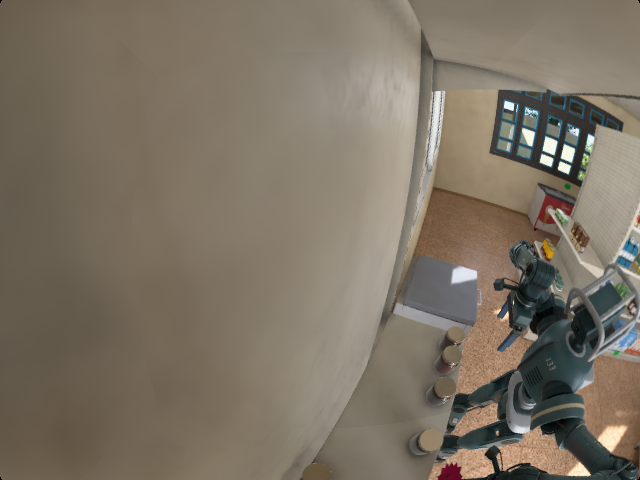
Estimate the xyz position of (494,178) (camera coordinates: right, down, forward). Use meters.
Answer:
(3.567, -1.257, 3.893)

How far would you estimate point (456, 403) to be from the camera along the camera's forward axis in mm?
982

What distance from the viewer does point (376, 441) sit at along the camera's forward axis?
0.489 meters

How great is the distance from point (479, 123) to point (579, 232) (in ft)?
10.781

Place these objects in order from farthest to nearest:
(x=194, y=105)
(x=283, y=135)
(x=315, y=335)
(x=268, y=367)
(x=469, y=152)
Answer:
(x=469, y=152), (x=315, y=335), (x=268, y=367), (x=283, y=135), (x=194, y=105)

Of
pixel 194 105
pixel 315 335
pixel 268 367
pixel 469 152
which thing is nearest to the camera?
pixel 194 105

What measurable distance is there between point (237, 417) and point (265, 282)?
0.360 ft

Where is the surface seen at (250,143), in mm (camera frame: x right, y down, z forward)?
(-29, -40, 91)

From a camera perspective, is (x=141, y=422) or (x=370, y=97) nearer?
(x=141, y=422)

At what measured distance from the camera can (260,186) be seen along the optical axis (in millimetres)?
105

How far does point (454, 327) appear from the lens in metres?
0.701

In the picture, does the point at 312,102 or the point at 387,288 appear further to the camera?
the point at 387,288

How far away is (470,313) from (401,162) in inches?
48.49

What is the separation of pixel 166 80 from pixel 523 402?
3.928 ft

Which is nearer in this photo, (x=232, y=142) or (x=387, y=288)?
(x=232, y=142)

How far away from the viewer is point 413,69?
34.4 cm

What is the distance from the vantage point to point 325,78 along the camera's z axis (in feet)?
0.400

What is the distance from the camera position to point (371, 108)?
7.94 inches

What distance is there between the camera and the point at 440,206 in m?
4.081

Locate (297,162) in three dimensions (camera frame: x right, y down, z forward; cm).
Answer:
(-1.2, -4.2, 12.5)

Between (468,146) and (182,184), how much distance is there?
5192 millimetres

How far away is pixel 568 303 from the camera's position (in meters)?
0.406

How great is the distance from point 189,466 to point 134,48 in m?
0.213
